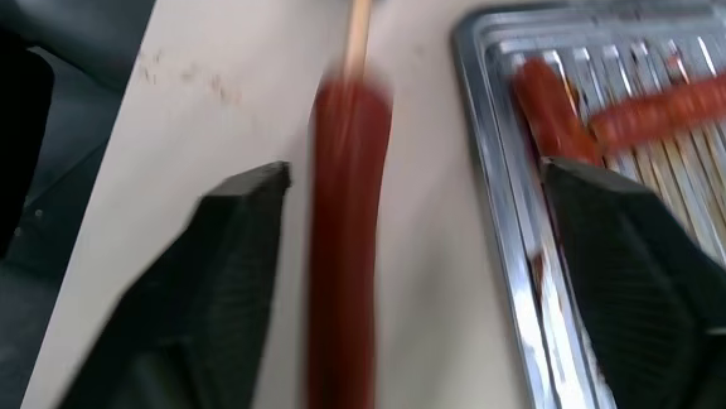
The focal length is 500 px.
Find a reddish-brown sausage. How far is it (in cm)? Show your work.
Position in the image: (558, 131)
Endpoints: (531, 130), (573, 107)
Apparent span = sqrt((573 - 531)^2 + (130 - 107)^2) = 48 px
True span: about 1.8 cm
Depth = focal length * true span / apparent span = 500 * 1.8 / 48 = 18.8 cm
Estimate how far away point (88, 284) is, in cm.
15.1
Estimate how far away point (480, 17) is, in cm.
20.0
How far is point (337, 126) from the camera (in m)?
0.116
